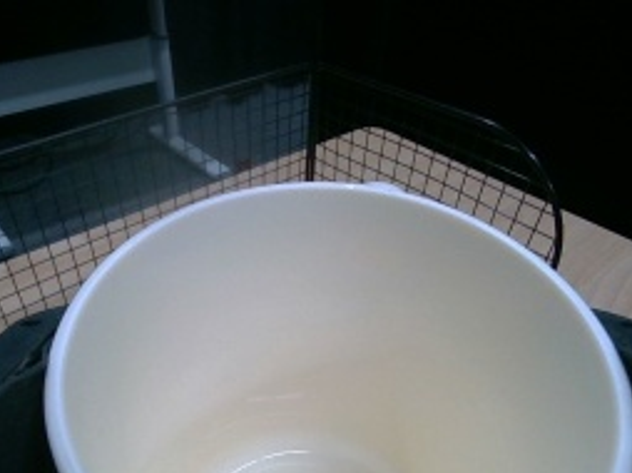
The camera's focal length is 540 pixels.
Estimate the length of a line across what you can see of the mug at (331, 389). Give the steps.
Physical size ≈ 7.7 cm
Edge pixels: (46, 389), (628, 389)
Size in the image = 628 - 46 = 582 px
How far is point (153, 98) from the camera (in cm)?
207.6
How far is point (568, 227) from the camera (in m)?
0.51
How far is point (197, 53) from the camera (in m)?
2.08
